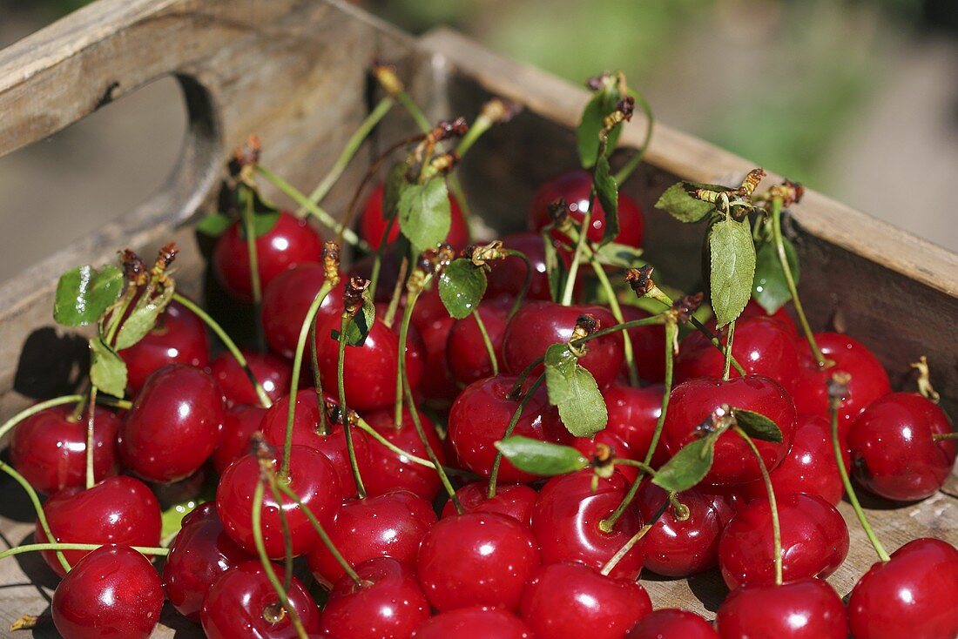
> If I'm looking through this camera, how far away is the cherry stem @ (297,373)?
28.5 cm.
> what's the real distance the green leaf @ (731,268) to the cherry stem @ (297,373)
7.8 cm.
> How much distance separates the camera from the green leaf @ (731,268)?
28.6 cm.
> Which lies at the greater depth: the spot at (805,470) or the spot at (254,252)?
The spot at (254,252).
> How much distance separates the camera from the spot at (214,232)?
36.2 cm.
